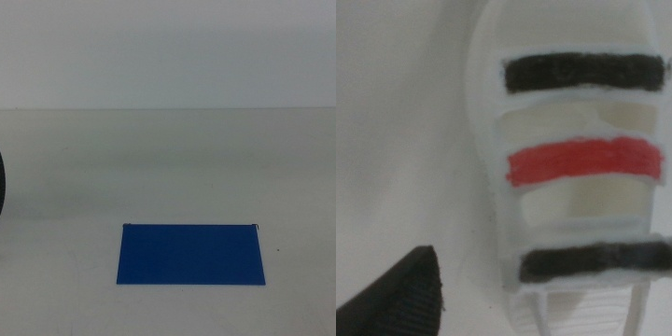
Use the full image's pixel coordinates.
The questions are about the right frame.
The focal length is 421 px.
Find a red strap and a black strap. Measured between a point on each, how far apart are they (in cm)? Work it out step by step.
Red strap: at (583, 160), depth ≈ 10.4 cm
Black strap: at (583, 72), depth ≈ 10.4 cm
Offset in the image plane ≈ 2.2 cm
Depth offset = 10.4 − 10.4 = 0.0 cm
Straight-line distance = √(offset in the image plane² + depth offset²) = √(2.2² + 0.0²) = 2.2 cm
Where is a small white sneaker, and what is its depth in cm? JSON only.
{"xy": [574, 140], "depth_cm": 10.3}
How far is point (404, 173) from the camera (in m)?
0.135
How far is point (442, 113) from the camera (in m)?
0.130
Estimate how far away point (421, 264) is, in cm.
10.4
